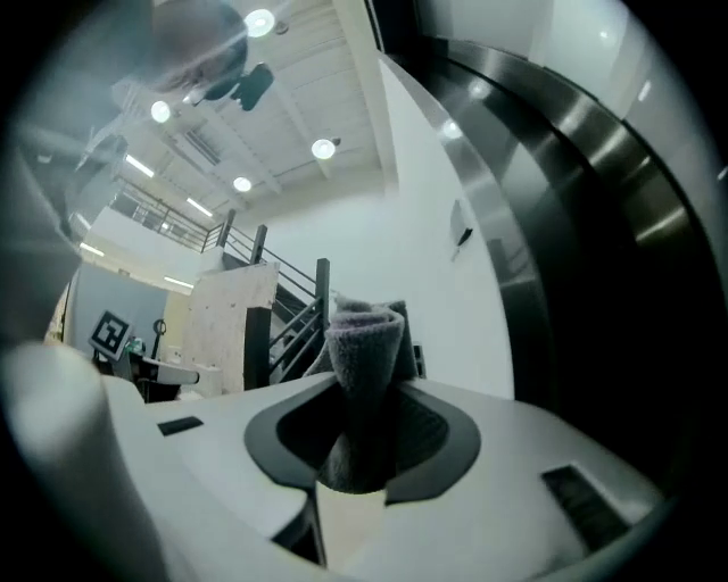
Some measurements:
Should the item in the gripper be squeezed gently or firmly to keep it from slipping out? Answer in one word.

Firmly

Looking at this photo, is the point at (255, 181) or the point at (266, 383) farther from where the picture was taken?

The point at (255, 181)

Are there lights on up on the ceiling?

Yes, several are lit.

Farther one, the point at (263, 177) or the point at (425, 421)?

The point at (263, 177)

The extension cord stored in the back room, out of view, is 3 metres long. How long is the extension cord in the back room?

The extension cord is 3 metres long.

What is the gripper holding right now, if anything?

It is holding a rolled or folded piece of grey fabric.

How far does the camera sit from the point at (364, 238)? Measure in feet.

11.7 ft

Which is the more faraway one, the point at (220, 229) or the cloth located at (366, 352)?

The point at (220, 229)

